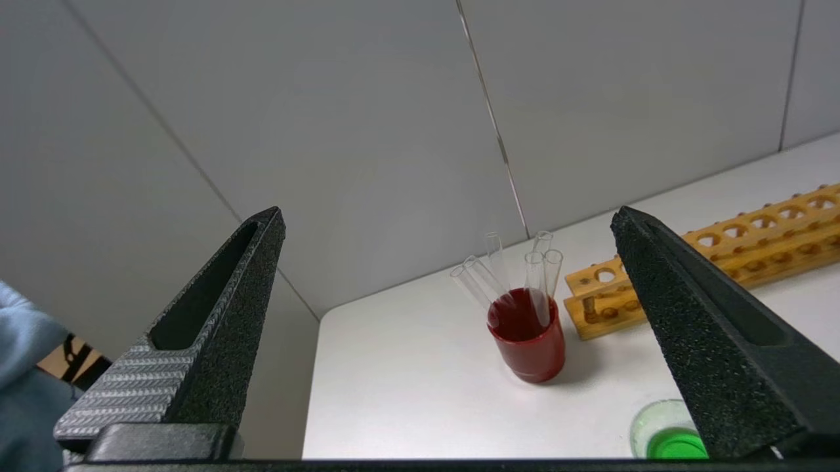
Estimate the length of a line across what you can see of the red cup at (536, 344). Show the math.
Actual size: about 11.1 cm
Opposite edges: (510, 291), (552, 377)
Size in pixels = sqrt((552 - 510)^2 + (377 - 291)^2) = 96 px
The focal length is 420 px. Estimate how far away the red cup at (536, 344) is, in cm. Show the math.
Depth = focal length * actual size / size in pixels = 420 * 11.1 / 96 = 48.6 cm
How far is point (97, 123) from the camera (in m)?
0.550
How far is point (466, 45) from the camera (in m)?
0.521
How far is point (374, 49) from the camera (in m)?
0.518
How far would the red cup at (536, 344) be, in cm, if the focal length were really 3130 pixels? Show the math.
Depth = focal length * actual size / size in pixels = 3130 * 11.1 / 96 = 361.9 cm
